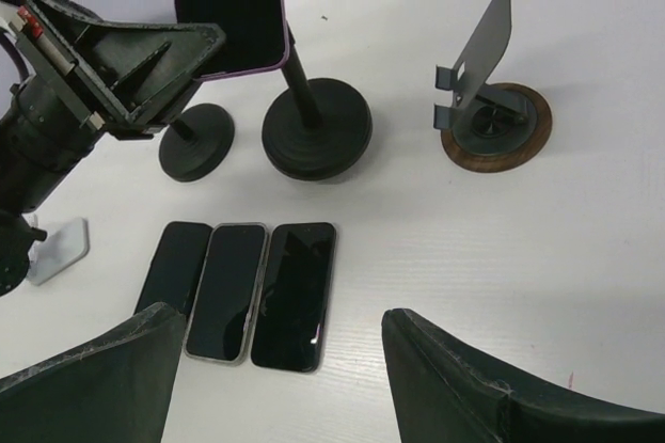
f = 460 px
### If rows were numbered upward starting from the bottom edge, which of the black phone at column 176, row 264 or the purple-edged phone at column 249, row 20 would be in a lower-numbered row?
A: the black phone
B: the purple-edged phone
A

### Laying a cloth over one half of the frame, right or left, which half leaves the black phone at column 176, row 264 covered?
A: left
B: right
A

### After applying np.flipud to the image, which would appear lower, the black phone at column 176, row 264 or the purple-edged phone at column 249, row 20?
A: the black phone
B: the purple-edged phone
B

